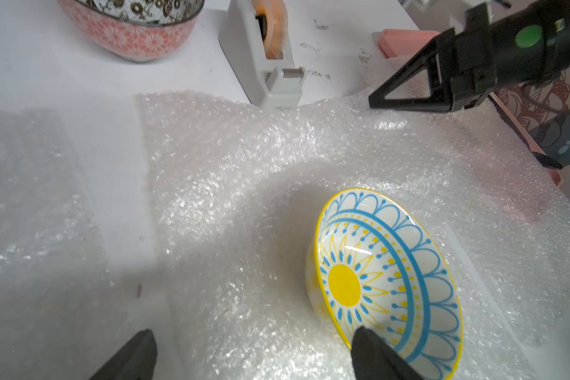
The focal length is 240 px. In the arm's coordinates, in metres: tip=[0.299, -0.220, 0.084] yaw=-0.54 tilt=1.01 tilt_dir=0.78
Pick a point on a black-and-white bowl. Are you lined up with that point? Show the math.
Black-and-white bowl: pixel (133, 25)
Spot straight below the gripper: (215, 341)
Gap right in the image: about -0.084 m
Gap up in the image: about 0.178 m
Image right, in the arm's axes = (cos(yaw), sin(yaw)) = (cos(-0.54), sin(-0.54)) = (0.858, -0.514)
Image up, in the arm's axes = (-sin(yaw), cos(yaw)) = (0.514, 0.858)
Move = gap right * image right + gap up * image up = -0.084 * (0.858, -0.514) + 0.178 * (0.514, 0.858) = (0.019, 0.196) m
Target = tip + move = (0.299, -0.220) + (0.019, 0.196) = (0.318, -0.024) m
Distance to move = sqrt(0.019^2 + 0.196^2) = 0.197 m
Lined up (within 0.02 m)? 0.197 >= 0.02, so no
